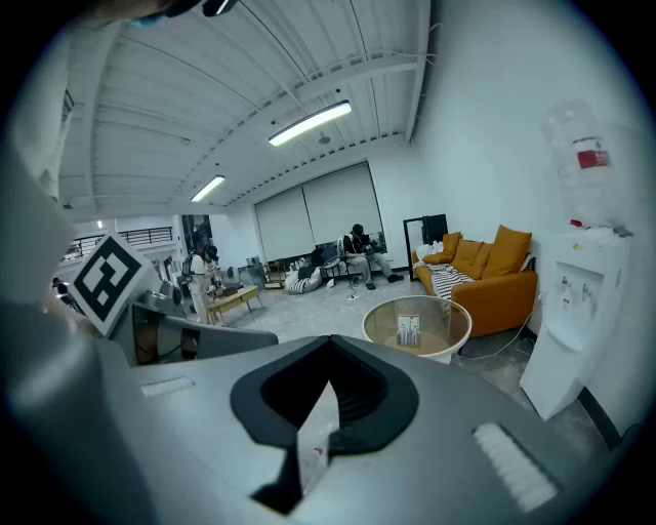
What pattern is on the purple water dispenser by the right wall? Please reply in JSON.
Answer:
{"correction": "The water dispenser by the right wall is white, not purple.", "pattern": "none plain to see"}
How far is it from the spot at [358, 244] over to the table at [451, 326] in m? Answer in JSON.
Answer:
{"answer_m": 2.27}
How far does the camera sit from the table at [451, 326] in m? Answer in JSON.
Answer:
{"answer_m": 0.72}
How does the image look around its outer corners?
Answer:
Dark, with a fisheye-style vignette.
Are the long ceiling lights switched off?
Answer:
No, they're on.
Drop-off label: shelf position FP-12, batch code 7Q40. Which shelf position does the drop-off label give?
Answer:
The label gives shelf position FP-12.
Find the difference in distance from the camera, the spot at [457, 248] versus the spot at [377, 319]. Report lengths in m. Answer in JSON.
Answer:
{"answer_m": 0.50}
